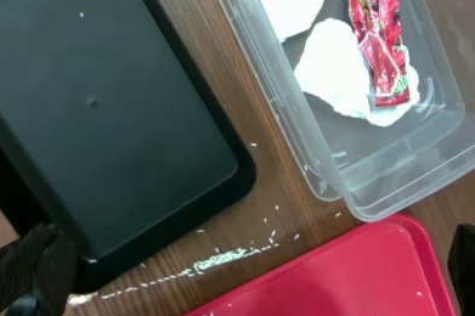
To bring the tool in line with the red-and-white wrapper near (377, 39), nudge it right.
The along-axis distance from the fingertips to the red-and-white wrapper near (377, 39) works out to 29.3cm.
